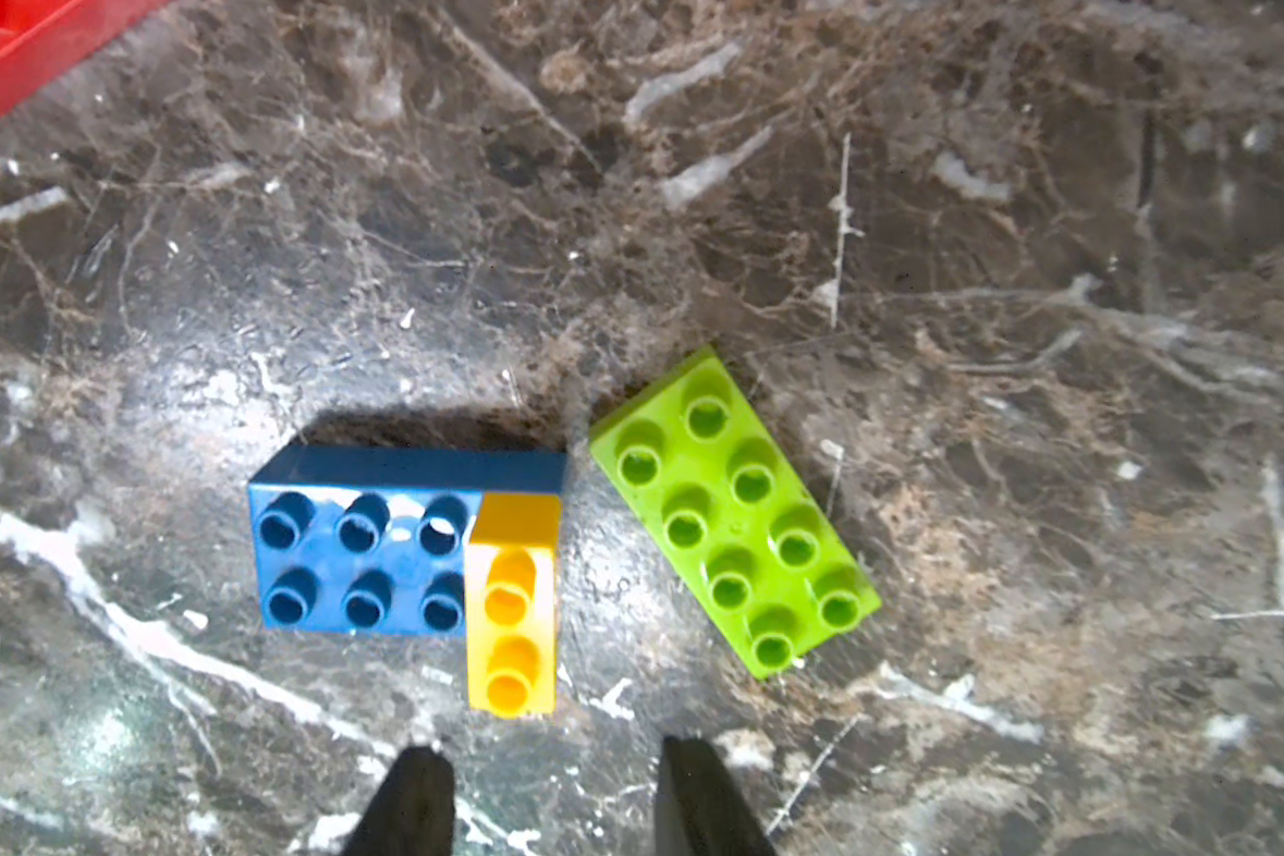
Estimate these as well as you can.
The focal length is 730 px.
1. To get the lime-green brick located at [685, 451] over to the blue brick located at [358, 514], would it have to go right or left in the image?
left
2. Please say whether the yellow brick located at [511, 550] is narrow enough for gripper fingers that open to 1.3 inches.
yep
3. If the yellow brick located at [511, 550] had to go to where the lime-green brick located at [685, 451] is, what would the move be in the camera's left/right, up/down and forward/back directions?
1.3 inches to the right / 0.5 inches up / 0.9 inches forward
